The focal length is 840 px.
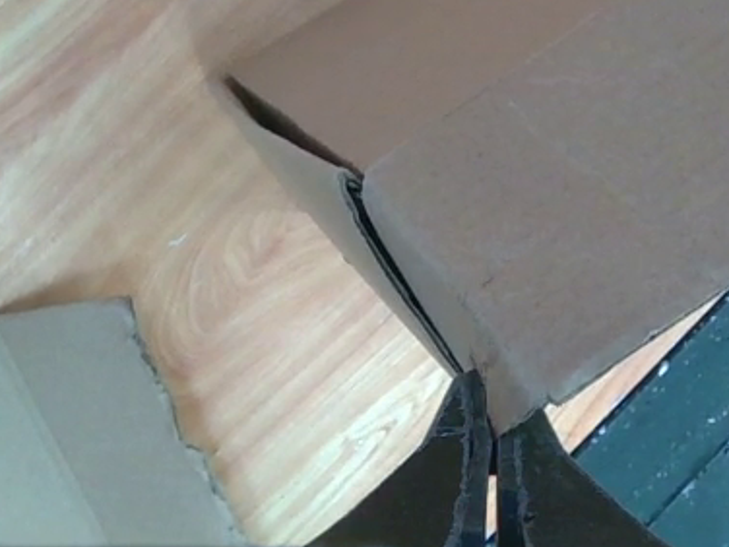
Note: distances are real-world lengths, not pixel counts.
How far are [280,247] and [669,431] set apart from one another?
0.703ft

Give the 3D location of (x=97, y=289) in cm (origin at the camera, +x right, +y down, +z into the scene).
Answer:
(-9.5, 0.6, 32.4)

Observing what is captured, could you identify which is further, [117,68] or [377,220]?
[117,68]

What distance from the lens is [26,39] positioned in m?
0.299

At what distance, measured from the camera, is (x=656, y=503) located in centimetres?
40.8

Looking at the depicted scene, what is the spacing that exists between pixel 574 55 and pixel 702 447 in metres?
0.318

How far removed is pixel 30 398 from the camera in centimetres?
32.5

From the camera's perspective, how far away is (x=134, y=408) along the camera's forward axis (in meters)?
0.307

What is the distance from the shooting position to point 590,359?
12.1 centimetres

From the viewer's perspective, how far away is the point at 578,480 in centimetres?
9.5

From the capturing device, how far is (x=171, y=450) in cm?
31.0

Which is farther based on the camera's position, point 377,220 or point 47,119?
point 47,119

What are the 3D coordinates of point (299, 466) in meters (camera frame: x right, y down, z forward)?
(-0.026, 0.082, 0.361)

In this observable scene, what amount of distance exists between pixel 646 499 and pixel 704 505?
0.117 ft

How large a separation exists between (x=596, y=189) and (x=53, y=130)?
0.744 ft

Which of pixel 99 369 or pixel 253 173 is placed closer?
pixel 99 369

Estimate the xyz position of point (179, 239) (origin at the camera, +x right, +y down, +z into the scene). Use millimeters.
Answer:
(-67, -12, 326)

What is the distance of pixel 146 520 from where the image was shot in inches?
13.10

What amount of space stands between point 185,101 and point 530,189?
0.669 feet

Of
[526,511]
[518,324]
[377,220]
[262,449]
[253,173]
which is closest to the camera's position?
[526,511]

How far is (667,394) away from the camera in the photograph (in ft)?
1.294

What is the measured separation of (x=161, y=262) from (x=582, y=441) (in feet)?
0.682

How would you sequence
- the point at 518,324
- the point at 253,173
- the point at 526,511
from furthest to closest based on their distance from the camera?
1. the point at 253,173
2. the point at 518,324
3. the point at 526,511
